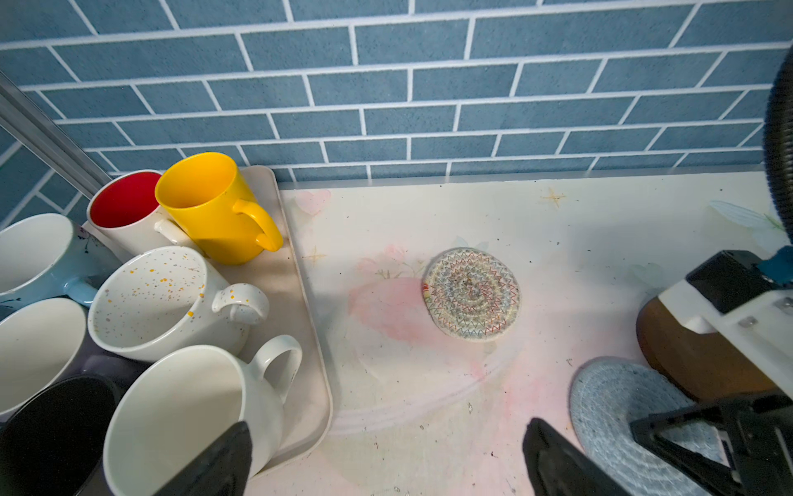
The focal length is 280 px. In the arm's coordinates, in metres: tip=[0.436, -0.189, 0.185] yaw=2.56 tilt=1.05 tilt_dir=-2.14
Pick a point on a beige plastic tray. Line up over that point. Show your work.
Beige plastic tray: pixel (300, 301)
Spot straight below the gripper: (389, 453)
Offset right in the picture ≈ -0.098 m
Offset up in the picture ≈ 0.136 m
Picture right, in the arm's axes = (cos(yaw), sin(yaw)) = (cos(2.56), sin(2.56)) = (-0.836, 0.549)
Picture up, in the arm's axes = (-sin(yaw), cos(yaw)) = (-0.549, -0.836)
Move = offset right × picture right + offset up × picture up = -0.098 × (-0.836, 0.549) + 0.136 × (-0.549, -0.836) = (0.007, -0.167) m
New position = tip + move = (0.436, -0.189) + (0.007, -0.167) = (0.443, -0.356) m
Length of the move = √(0.007² + (-0.167)²) = 0.167 m
Lined up to begin with (within 0.02 m)? 0.167 ≥ 0.02, so no
